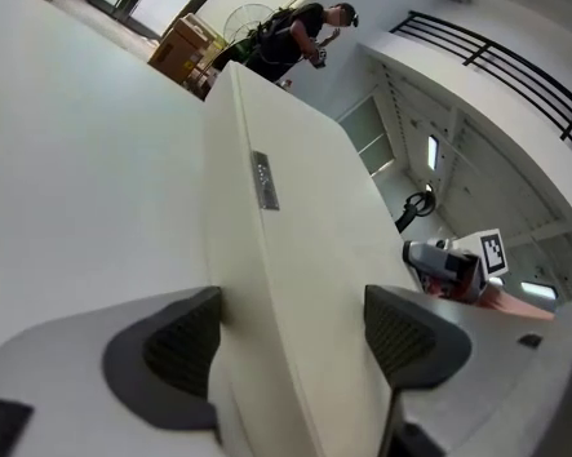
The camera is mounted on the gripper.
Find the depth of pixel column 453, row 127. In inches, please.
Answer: 74.5 inches
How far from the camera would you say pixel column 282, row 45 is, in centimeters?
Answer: 107.7 centimeters
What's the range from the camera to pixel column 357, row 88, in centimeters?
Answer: 298.7 centimeters
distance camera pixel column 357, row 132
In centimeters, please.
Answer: 405.1 centimeters
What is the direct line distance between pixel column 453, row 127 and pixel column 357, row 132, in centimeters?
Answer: 244.2 centimeters
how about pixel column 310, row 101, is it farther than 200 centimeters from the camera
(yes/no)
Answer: yes
